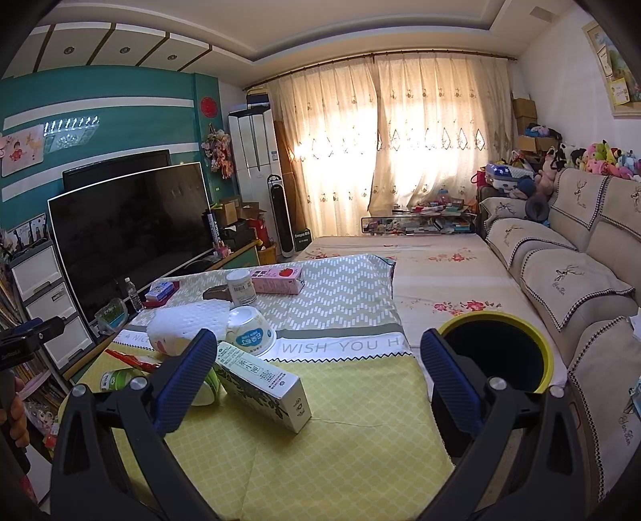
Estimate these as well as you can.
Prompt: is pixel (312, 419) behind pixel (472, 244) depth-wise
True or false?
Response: false

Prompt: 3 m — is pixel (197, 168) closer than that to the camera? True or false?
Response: true

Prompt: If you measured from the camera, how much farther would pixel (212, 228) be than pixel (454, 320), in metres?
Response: 1.7 m

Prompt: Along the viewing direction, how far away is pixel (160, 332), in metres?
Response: 0.3 m

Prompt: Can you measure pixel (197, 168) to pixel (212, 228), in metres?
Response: 0.6 m

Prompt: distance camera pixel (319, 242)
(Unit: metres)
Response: 2.7 m

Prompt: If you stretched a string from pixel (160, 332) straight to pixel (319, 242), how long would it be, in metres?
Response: 2.5 m

